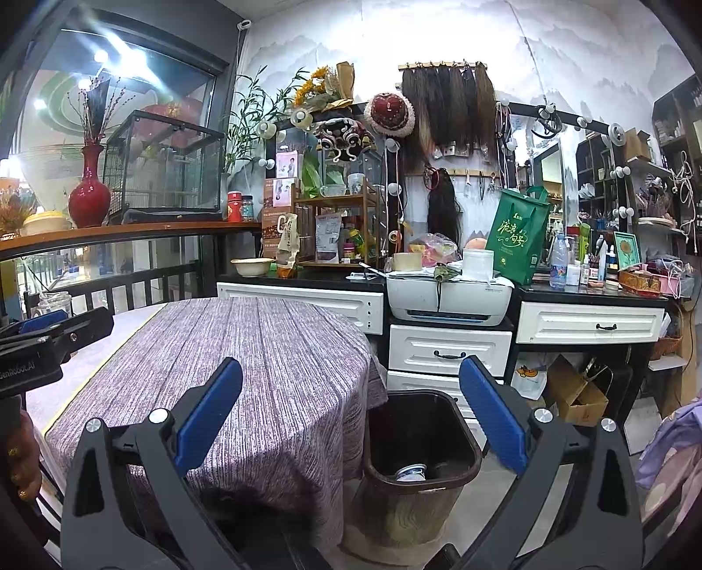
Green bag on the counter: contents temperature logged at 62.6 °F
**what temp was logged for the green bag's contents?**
62.6 °F

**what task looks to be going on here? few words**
Possibly tidying up or binning trash

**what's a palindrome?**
A palindrome is a word or phrase that reads the same forwards and backwards, like "level".

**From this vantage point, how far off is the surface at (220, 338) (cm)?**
50.2 centimeters from the camera.

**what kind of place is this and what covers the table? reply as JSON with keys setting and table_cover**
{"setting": "cluttered room, looks like a hair or wig shop", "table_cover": "greyish-purple streaked cloth"}

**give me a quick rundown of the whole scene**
A cluttered room with a cloth-covered table on the left and a dark counter with white drawers along the back wall. Hair pieces hang on the wall above a printer, with bottles, a green bag and plants around it. Gripper jaws with blue pads reach in from the bottom, either side of an open bin.

